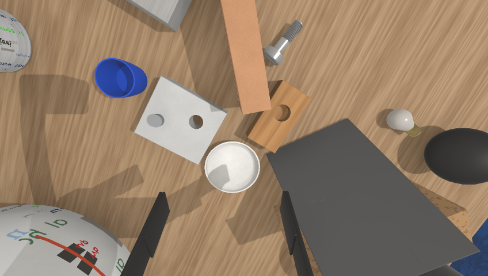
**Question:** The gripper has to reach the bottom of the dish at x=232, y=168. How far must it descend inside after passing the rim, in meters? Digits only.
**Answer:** 0.007

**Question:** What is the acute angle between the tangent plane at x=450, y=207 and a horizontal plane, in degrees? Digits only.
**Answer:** 90

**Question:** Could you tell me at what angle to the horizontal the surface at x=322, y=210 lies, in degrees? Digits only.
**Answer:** 56

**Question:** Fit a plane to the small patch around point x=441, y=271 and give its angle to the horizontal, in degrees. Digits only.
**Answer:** 83

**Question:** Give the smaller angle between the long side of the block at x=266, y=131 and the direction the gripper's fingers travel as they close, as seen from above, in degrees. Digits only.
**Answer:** 59

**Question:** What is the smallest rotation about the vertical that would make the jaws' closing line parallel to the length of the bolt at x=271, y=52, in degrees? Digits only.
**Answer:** 51

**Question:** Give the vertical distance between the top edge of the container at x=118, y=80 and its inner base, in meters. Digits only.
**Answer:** 0.027

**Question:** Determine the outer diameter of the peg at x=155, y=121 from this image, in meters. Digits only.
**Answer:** 0.012

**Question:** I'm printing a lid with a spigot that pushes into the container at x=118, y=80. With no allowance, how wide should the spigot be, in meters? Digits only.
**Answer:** 0.030

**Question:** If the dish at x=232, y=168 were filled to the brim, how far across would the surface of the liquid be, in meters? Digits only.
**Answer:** 0.056

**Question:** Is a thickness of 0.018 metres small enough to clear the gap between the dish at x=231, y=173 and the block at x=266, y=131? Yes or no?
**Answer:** No.

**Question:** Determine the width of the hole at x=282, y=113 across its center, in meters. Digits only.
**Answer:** 0.016

